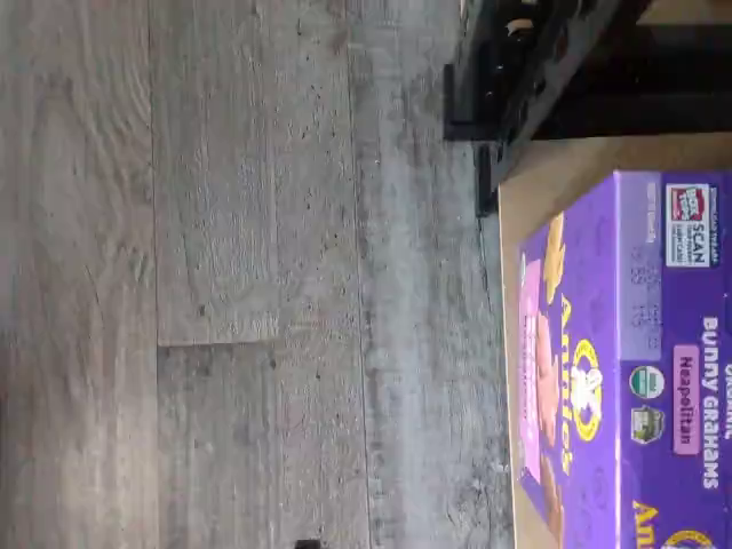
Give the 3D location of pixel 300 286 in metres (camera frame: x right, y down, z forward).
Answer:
(-0.053, 0.000, 0.482)

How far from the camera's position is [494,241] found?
481 millimetres

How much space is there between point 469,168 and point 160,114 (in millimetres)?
224

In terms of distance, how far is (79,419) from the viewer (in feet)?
1.57

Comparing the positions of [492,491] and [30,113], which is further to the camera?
[30,113]

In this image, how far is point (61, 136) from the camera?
49.5cm

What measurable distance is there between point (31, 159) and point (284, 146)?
18.0cm

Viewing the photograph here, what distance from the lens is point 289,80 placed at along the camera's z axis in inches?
19.53

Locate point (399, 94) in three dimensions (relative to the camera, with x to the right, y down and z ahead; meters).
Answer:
(0.017, -0.137, 0.493)

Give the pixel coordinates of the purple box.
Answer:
(618, 366)

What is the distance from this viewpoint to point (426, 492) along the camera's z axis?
46.8 cm

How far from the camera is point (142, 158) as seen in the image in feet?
1.62

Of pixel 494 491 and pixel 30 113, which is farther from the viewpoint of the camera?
pixel 30 113

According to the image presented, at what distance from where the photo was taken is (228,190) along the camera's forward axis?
1.606 ft

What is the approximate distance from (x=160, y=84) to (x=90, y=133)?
0.199 ft

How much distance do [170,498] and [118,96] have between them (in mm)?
285

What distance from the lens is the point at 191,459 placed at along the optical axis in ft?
1.56
